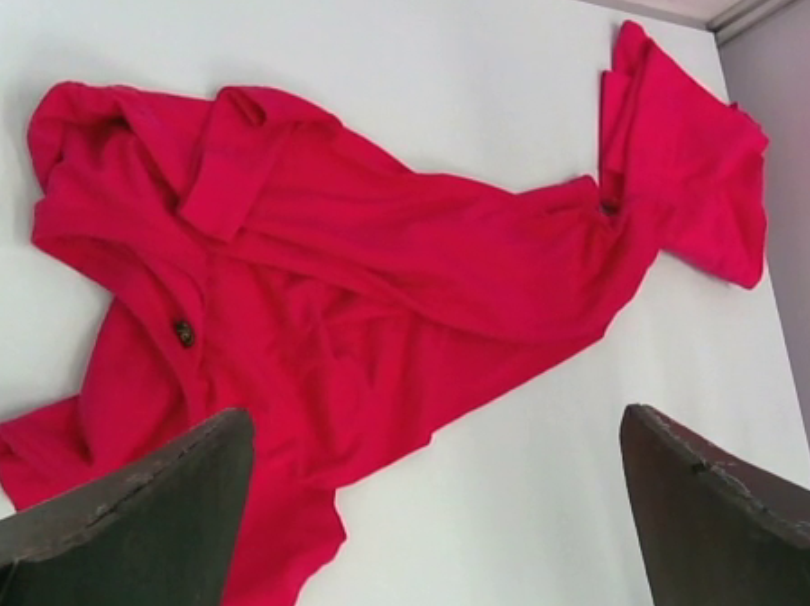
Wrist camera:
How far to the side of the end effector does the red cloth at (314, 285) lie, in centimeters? left by 8.9
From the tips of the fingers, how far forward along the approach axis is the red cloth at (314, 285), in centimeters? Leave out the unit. 27.1
